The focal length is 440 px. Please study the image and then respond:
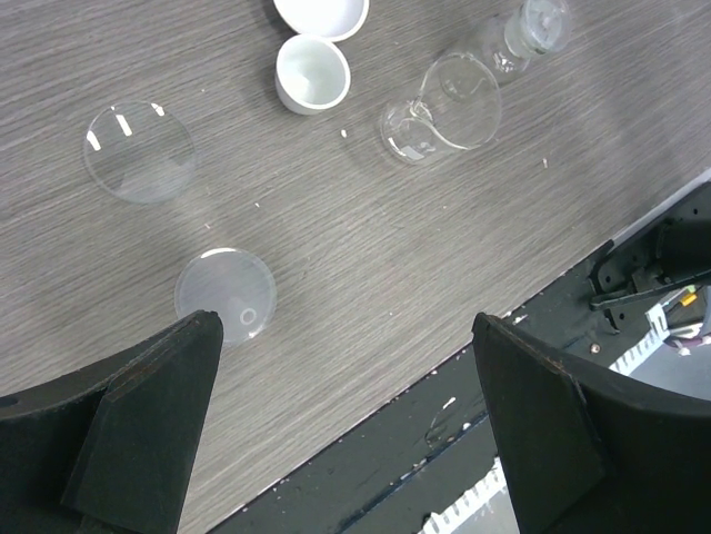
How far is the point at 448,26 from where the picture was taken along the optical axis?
337mm

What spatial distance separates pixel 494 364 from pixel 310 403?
20.4cm

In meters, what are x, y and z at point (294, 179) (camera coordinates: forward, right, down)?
(0.297, -0.042, -0.061)

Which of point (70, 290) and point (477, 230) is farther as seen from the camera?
point (477, 230)

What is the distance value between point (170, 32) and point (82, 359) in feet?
0.669

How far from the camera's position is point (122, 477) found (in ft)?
0.280

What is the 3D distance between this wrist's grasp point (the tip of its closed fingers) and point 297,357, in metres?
0.163

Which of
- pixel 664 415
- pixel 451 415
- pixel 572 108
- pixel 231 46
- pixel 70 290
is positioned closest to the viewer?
pixel 664 415

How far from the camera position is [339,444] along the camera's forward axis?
1.037ft

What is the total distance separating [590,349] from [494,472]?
0.144 meters

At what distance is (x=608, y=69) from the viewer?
1.319 feet

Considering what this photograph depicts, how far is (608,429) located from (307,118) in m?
0.272

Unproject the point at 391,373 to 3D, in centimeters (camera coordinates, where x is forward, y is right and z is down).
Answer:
(33.0, 2.6, 7.8)

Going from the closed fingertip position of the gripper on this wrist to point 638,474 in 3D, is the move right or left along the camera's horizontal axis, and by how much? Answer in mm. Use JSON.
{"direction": "right", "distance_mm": 46}

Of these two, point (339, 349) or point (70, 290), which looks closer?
point (70, 290)

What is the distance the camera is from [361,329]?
31.9cm

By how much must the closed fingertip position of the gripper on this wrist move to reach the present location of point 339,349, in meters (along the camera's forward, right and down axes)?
(0.164, -0.009, 0.039)

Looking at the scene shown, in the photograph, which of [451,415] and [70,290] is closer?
[70,290]

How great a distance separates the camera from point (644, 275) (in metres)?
0.411

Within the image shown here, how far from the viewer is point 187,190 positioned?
27.2 centimetres

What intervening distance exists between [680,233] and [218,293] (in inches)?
16.16

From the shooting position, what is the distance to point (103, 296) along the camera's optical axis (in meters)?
0.257

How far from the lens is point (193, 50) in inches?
10.65

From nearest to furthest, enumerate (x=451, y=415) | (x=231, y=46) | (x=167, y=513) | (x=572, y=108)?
(x=167, y=513) → (x=231, y=46) → (x=451, y=415) → (x=572, y=108)

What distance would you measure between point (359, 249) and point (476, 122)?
0.378ft

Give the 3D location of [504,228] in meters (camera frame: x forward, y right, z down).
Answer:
(0.364, 0.124, -0.034)

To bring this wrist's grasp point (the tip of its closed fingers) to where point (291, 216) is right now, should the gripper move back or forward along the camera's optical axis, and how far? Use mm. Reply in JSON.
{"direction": "forward", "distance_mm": 148}
